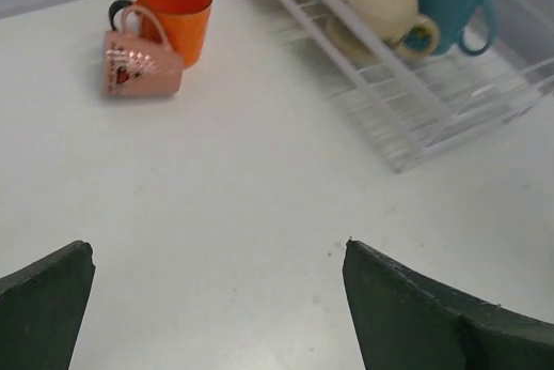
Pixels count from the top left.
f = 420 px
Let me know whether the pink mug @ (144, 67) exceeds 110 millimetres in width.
no
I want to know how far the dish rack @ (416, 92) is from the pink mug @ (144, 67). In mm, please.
It comes to 292 millimetres.
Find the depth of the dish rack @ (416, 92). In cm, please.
That's 43.9 centimetres.
